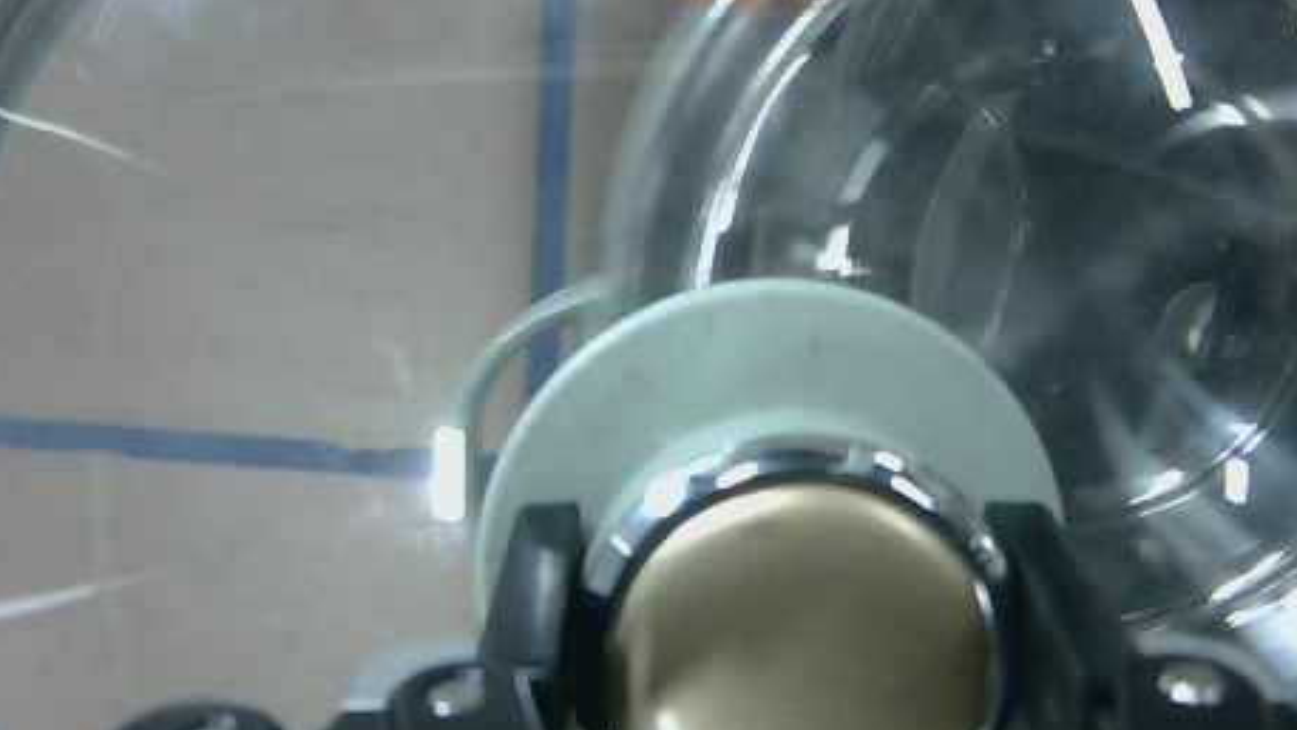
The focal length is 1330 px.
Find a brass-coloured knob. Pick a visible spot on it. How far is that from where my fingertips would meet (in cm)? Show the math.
Where the fingertips would meet: at (785, 584), depth ≈ 15.9 cm
Brass-coloured knob: at (801, 677), depth ≈ 13.4 cm
Forward = object depth − fingertip depth = 13.4 − 15.9 = -2.5 cm
Right of the fingertips ≈ 0.0 cm
Down from the fingertips ≈ 0.3 cm
Total distance = √(forward² + right² + down²) = √((-2.5)² + 0.0² + 0.3²) = 2.5 cm
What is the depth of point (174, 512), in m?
0.399
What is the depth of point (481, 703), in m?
0.109
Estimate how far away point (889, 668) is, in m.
0.134
